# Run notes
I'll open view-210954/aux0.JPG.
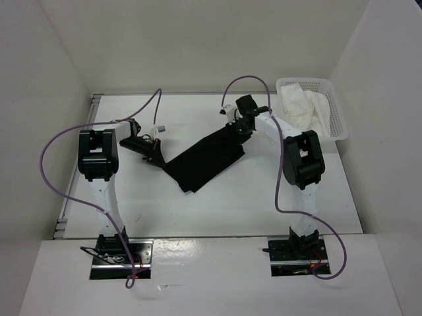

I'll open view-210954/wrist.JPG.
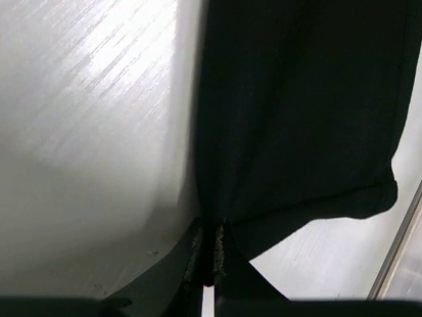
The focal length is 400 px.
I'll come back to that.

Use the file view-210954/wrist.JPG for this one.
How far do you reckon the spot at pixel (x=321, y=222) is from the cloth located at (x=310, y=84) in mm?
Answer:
95
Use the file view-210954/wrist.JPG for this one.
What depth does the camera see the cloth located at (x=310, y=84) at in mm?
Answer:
182
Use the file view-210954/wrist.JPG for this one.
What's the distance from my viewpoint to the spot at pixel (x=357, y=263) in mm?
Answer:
316
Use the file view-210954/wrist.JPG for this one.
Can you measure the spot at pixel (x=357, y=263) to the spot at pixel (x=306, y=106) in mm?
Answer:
188
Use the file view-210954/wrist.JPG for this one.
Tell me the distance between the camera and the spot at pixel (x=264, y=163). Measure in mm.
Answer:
170
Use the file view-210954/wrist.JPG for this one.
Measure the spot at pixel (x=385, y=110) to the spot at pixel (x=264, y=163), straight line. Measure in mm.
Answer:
115
